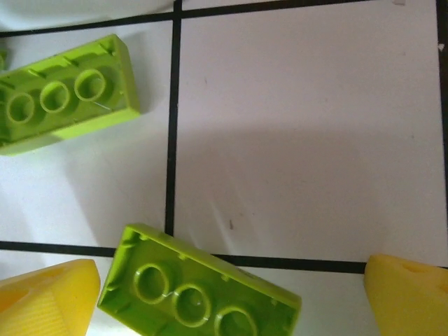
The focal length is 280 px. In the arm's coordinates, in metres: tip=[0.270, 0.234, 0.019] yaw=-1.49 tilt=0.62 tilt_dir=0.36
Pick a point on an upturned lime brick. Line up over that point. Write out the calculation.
Upturned lime brick: at (199, 291)
Going straight down, the gripper lands at: (230, 272)
Offset right in the picture ≈ -0.009 m
Offset up in the picture ≈ -0.005 m
Picture right, in the arm's axes = (cos(yaw), sin(yaw)) = (cos(-1.49), sin(-1.49)) = (0.081, -0.997)
Picture up, in the arm's axes = (-sin(yaw), cos(yaw)) = (0.997, 0.081)
Move = offset right × picture right + offset up × picture up = -0.009 × (0.081, -0.997) + (-0.005) × (0.997, 0.081) = (-0.006, 0.009) m
Target = tip + move = (0.270, 0.234) + (-0.006, 0.009) = (0.264, 0.243) m
Length of the move = √((-0.006)² + 0.009²) = 0.011 m
Lined up before the move (within 0.02 m)? 0.011 < 0.02, so yes
